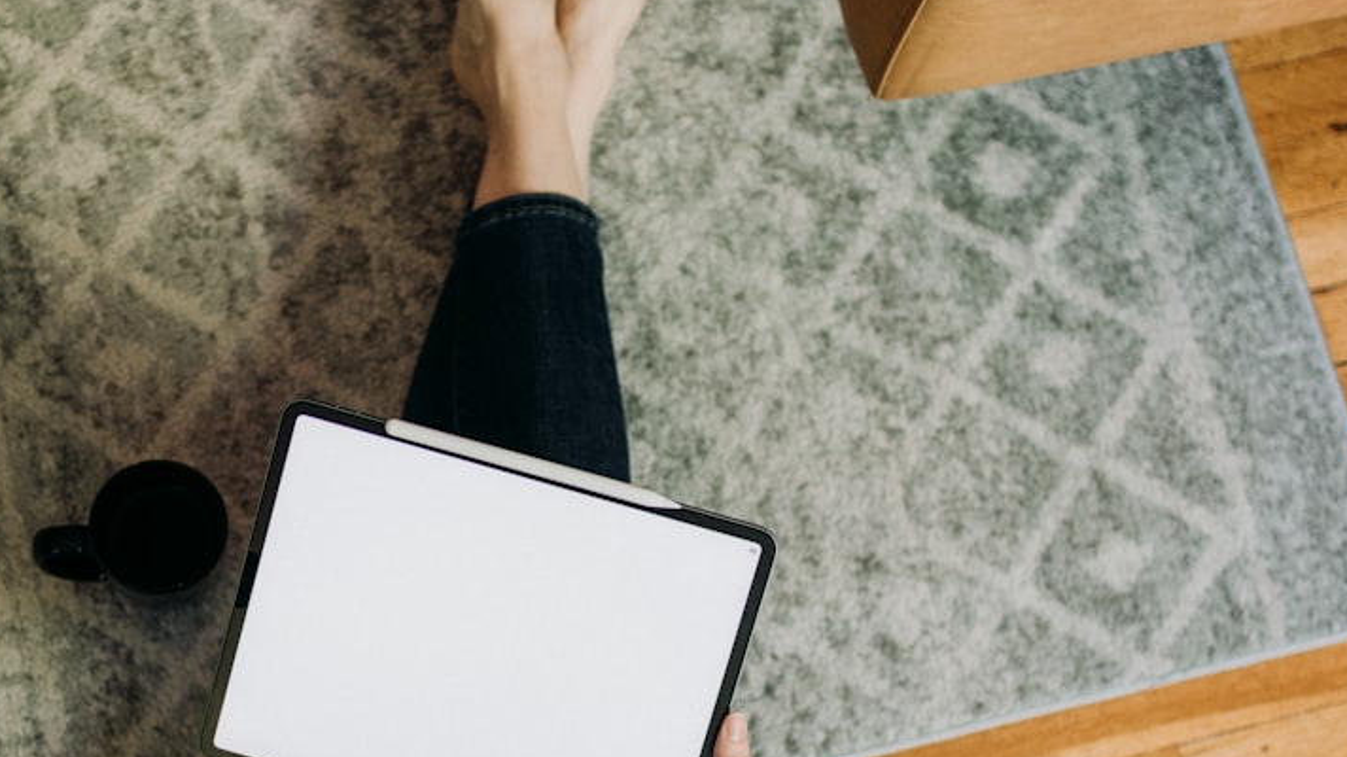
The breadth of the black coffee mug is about 0.091m.
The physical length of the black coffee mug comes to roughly 0.135m.
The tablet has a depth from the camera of 0.791m.
